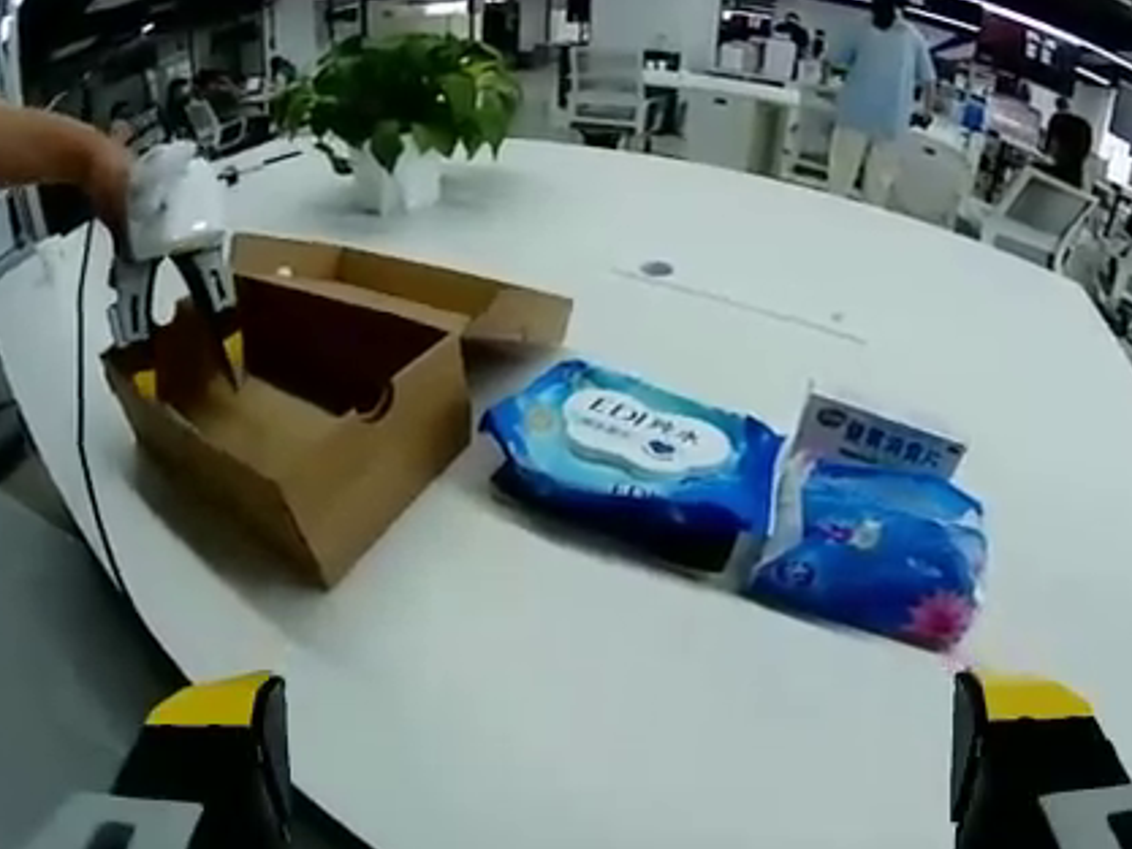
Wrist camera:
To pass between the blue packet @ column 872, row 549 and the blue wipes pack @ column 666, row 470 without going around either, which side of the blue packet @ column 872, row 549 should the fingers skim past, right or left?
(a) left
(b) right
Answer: (a)
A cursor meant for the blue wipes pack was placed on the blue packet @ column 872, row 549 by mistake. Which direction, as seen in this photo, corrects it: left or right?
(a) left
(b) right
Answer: (a)
